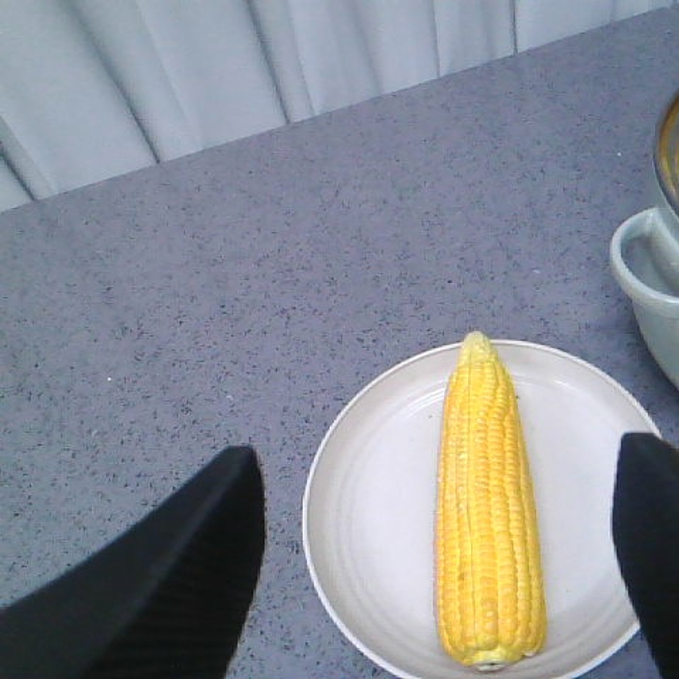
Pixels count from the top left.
Work out how far left or right the corn @ (491,614) is from the claw. Answer: right: 2.6 cm
Need depth of the corn @ (491,614) from the camera. Answer: 30.7 cm
